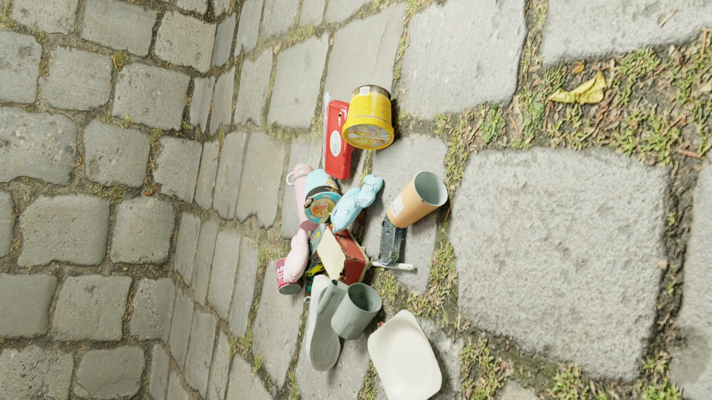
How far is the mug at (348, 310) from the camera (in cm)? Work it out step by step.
Edges: (371, 287), (336, 334)
Actual size parallel to the image plane ≈ 13.1 cm
Apparent size = √((371 − 336)² + (334 − 287)²) = 59 px
Focal length ≈ 510 px
Distance from the camera = focal length × actual size / apparent size = 510 × 13.1 / 59 = 113.2 cm
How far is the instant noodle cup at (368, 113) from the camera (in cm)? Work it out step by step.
Edges: (369, 84), (369, 149)
Actual size parallel to the image plane ≈ 15.1 cm
Apparent size = 149 − 84 = 65 px
Distance from the camera = focal length × actual size / apparent size = 510 × 15.1 / 65 = 118.5 cm
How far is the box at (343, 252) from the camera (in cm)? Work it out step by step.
Edges: (327, 226), (356, 282)
Actual size parallel to the image plane ≈ 15.1 cm
Apparent size = √((356 − 327)² + (282 − 226)²) = 63 px
Distance from the camera = focal length × actual size / apparent size = 510 × 15.1 / 63 = 122.2 cm
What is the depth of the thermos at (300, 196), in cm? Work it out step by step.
Edges: (299, 164), (305, 230)
Actual size parallel to the image plane ≈ 19.2 cm
Apparent size = √((305 − 299)² + (230 − 164)²) = 66 px
Distance from the camera = focal length × actual size / apparent size = 510 × 19.2 / 66 = 148.4 cm
